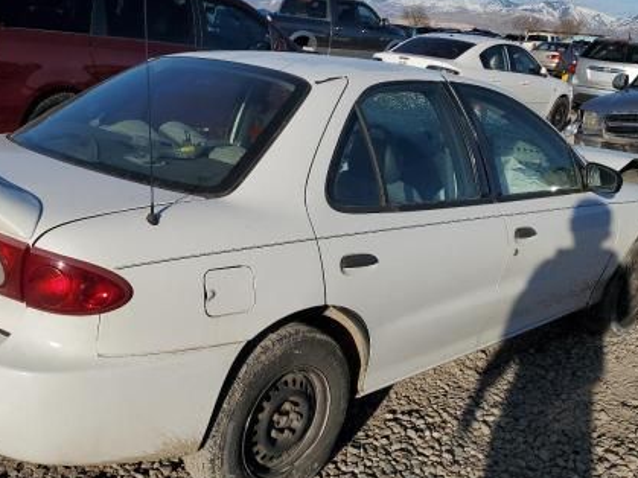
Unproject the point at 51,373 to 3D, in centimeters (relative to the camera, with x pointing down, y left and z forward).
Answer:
(38, 75, 203)

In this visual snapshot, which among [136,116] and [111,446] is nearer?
[111,446]

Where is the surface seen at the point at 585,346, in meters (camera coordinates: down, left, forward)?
(0.65, -1.60, 4.67)

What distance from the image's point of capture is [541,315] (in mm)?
3989

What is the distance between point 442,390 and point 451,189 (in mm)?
1154

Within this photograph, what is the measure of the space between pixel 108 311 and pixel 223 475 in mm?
793

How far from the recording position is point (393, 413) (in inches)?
142

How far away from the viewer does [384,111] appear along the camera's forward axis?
121 inches

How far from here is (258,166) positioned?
2.60 metres

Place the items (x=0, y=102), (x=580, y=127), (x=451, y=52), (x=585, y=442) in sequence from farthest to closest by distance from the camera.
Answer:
(x=451, y=52)
(x=580, y=127)
(x=0, y=102)
(x=585, y=442)

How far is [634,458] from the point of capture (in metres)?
3.49

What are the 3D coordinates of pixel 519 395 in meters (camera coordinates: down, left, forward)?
(0.81, -1.03, 3.95)

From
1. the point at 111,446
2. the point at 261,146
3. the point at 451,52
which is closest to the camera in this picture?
the point at 111,446

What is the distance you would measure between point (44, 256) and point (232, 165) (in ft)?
2.63

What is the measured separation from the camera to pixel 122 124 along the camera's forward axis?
2.97m

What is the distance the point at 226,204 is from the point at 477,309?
4.77ft

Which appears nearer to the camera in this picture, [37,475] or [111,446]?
[111,446]

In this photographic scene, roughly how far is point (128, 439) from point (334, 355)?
858 mm

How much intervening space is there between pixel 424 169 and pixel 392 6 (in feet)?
257

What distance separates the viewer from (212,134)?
2.84 meters

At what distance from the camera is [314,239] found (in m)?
2.58

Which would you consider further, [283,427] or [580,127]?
[580,127]

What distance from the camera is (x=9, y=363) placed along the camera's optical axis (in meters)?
2.05
